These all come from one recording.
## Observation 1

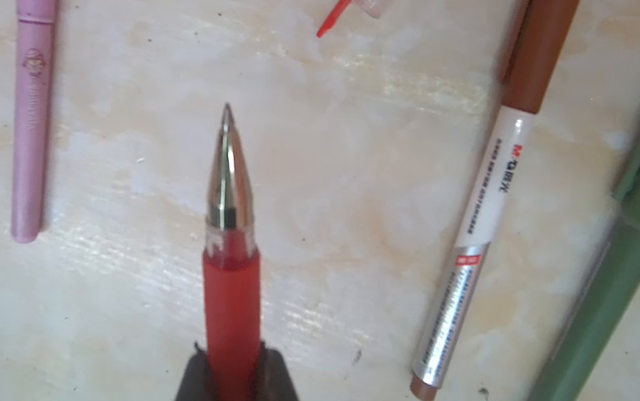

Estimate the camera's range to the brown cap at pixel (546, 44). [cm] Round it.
approx. 16 cm

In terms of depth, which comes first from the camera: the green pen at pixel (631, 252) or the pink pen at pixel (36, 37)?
the pink pen

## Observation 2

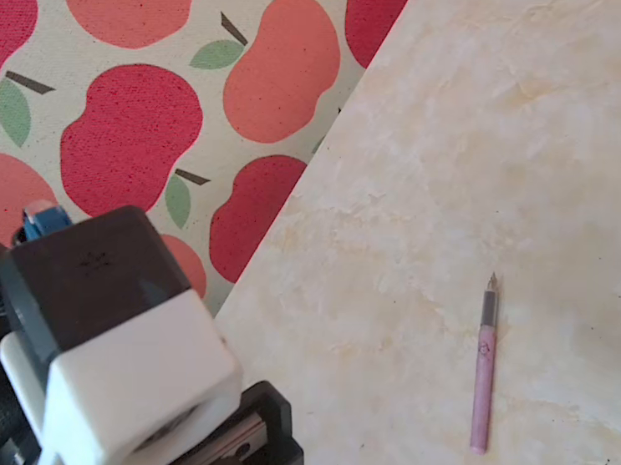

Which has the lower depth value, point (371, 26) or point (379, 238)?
point (379, 238)

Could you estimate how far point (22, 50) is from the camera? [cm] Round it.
approx. 60 cm

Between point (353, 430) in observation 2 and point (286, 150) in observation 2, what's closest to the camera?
point (353, 430) in observation 2

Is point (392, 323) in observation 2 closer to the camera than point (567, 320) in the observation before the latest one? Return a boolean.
false

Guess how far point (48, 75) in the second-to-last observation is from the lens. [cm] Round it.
approx. 16 cm

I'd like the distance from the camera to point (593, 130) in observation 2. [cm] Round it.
approx. 42 cm

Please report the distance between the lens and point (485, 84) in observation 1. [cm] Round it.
approx. 17 cm

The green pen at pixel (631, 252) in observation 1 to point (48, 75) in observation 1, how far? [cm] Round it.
approx. 20 cm

